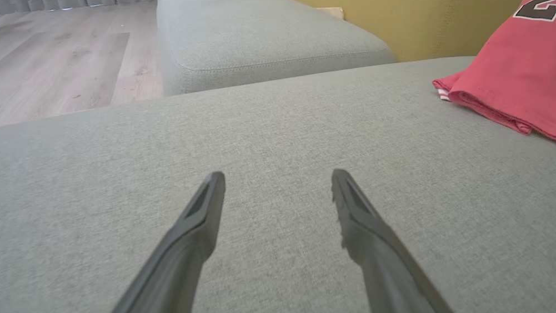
### ok so the surface at (389, 158) and the surface at (519, 249), which one is further away from the camera in this shot
the surface at (389, 158)

### ok so the surface at (181, 26) and the surface at (415, 276), which one is further away from the camera in this shot
the surface at (181, 26)

### ok so the surface at (471, 4) and the surface at (409, 271), which one is further away from the camera in this shot
the surface at (471, 4)

### What's the distance to the surface at (9, 108) from the camera position in m? Roughly is fine.
1.07 metres

